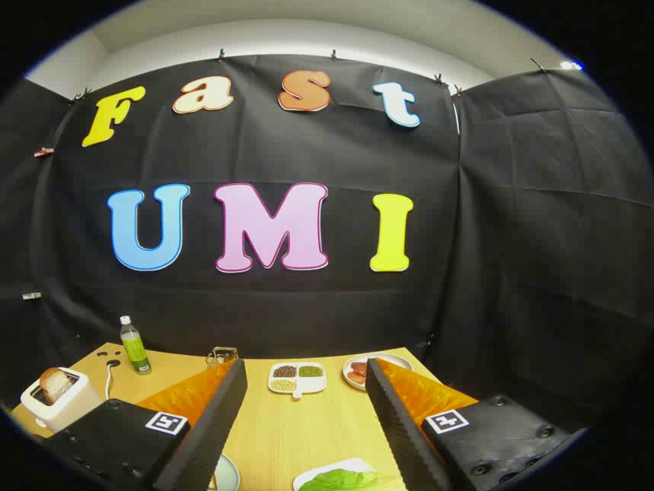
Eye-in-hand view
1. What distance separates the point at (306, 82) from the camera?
About 76.9 cm.
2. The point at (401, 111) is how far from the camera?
About 87.6 cm.
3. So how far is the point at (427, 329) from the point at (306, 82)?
About 125.0 cm.
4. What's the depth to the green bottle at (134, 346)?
About 47.5 cm.
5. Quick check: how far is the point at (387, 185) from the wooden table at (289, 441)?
About 90.9 cm.
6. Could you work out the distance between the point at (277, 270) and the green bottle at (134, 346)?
About 52.1 cm.
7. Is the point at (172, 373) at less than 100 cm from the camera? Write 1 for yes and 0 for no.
1
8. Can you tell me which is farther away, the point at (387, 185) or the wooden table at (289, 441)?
The point at (387, 185).
